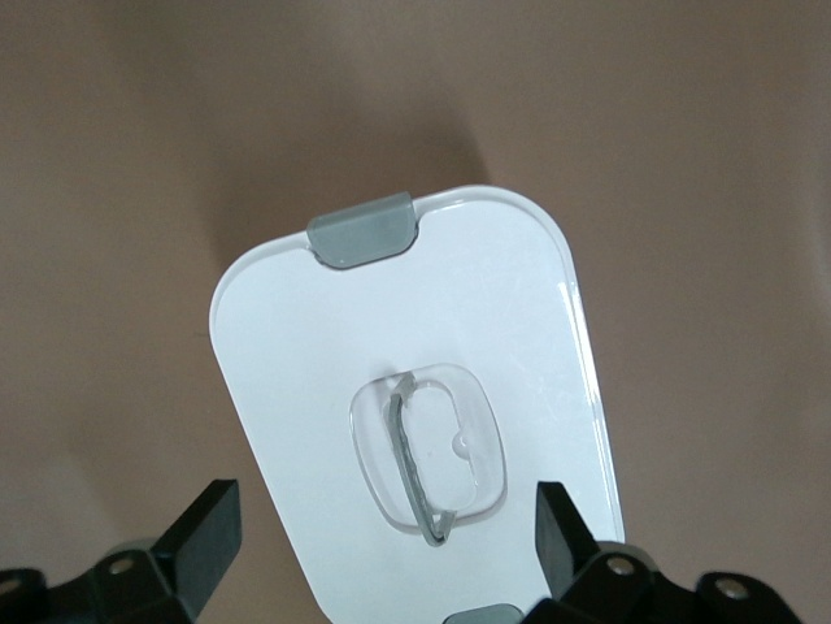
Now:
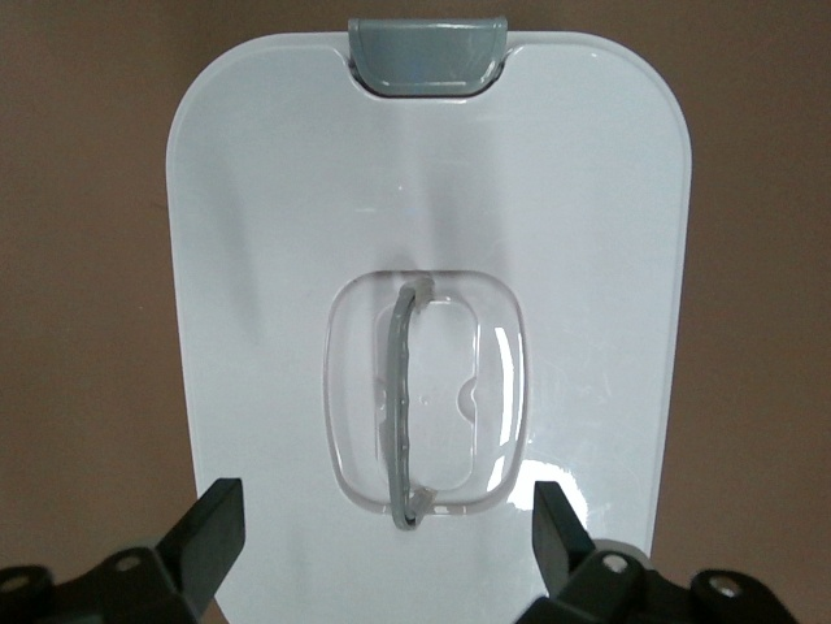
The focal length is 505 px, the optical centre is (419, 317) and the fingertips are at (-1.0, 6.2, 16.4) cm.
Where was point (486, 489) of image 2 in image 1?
[490, 500]
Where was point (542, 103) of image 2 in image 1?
[450, 244]
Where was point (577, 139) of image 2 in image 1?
[481, 260]
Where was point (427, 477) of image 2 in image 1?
[446, 503]
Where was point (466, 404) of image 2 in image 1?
[460, 449]
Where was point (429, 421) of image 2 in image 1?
[436, 467]
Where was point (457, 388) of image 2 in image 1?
[450, 440]
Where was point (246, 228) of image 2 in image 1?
[278, 374]
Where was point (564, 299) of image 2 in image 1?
[506, 365]
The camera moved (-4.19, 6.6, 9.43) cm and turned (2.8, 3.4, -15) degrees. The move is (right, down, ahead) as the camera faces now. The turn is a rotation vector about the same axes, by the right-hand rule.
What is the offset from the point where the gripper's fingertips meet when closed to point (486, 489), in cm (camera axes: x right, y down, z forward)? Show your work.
Match in image 1: (490, 500)
Lens distortion: small
Without the rotation = (490, 500) rotated by (-2.8, -3.4, 15) degrees = (407, 536)
Disparity in x = 407 - 486 = -79 px
Pixels from centre = 407 - 419 = -12 px
Depth = (focal length * move right - pixels from centre * move ahead) / disparity = (505 * (-4.19) - (-12) * 9.43) / (-79) = (-2115.95 - (-113.16)) / (-79) = -2002.79 / (-79) = 25.4 cm
Right of the camera = (x - centre x) * depth / focal length = (486 - 419) * 25.4 / 505 = 3.4 cm
Down from the camera = (y - centre y) * depth / focal length = (489 - 317) * 25.4 / 505 = 8.7 cm
Offset = (right, down, depth) - fingertips = (3.4, 8.7, 25.4) - (-1.0, 6.2, 16.4) = (4.4, 2.5, 9.0) cm
Would the fingertips close on that exact spot? no
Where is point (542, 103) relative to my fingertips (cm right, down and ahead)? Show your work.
Match in image 1: (450, 244)
Lens distortion: small
Without the rotation = (450, 244) rotated by (-2.8, -3.4, 15) degrees = (435, 275)
Disparity in y = 275 - 103 = 172 px
Pixels from centre = 275 - 317 = -42 px
Depth = (focal length * move down - pixels from centre * move ahead) / disparity = (505 * 6.6 - (-42) * 9.43) / 172 = (3333 - (-396.06)) / 172 = 3729.06 / 172 = 21.7 cm
Right of the camera = (x - centre x) * depth / focal length = (542 - 419) * 21.7 / 505 = 5.3 cm
Down from the camera = (y - centre y) * depth / focal length = (103 - 317) * 21.7 / 505 = -9.2 cm
Offset = (right, down, depth) - fingertips = (5.3, -9.2, 21.7) - (-1.0, 6.2, 16.4) = (6.3, -15.4, 5.3) cm
Would the fingertips close on that exact spot? no
